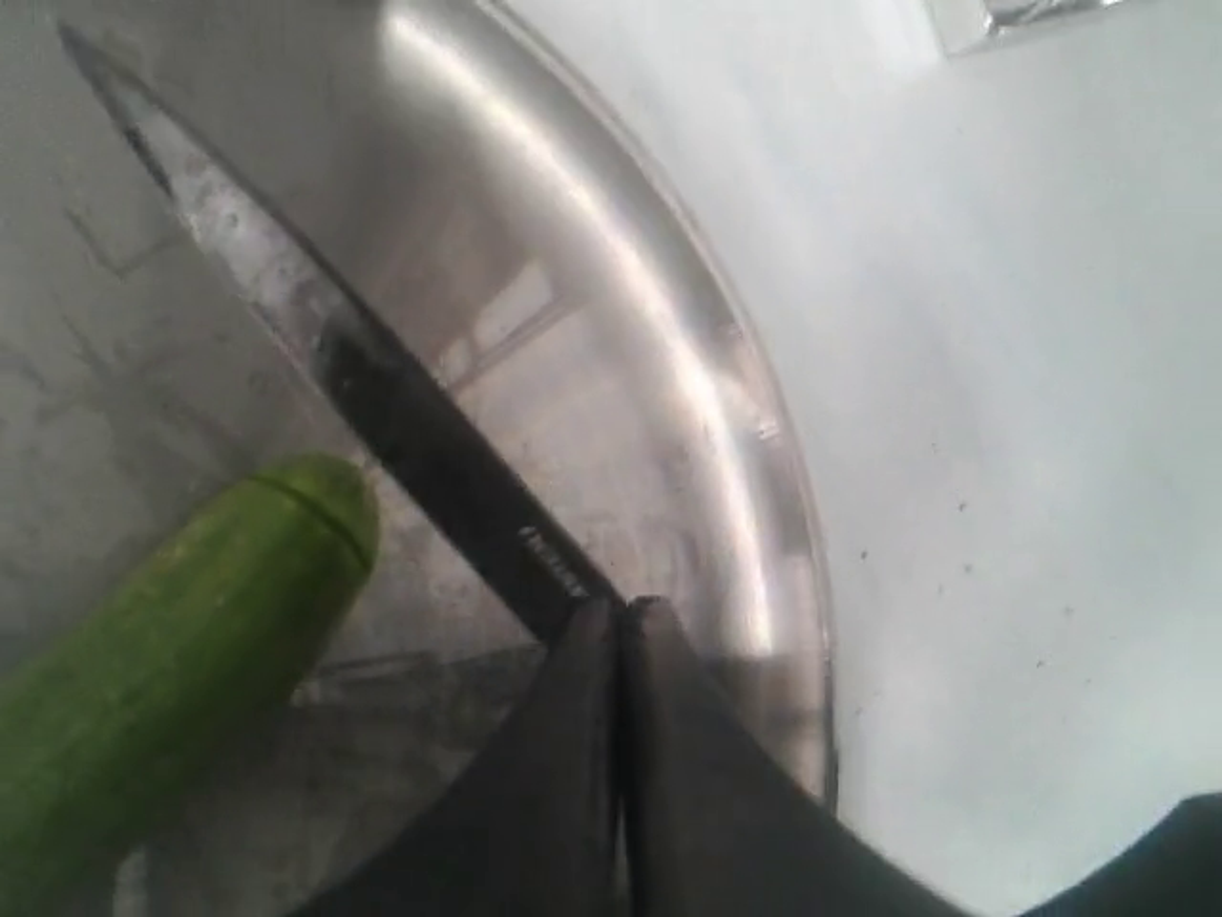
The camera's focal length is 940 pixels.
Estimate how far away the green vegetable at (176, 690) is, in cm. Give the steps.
Real size ~ 2.4 cm
Edges: (98, 610), (224, 738)
Apparent size = sqrt((224 - 98)**2 + (738 - 610)**2) = 180 px
Depth = focal length * real size / apparent size = 940 * 2.4 / 180 = 12.5 cm
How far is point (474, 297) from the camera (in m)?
0.18
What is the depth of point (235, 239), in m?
0.15
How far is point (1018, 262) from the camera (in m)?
0.29
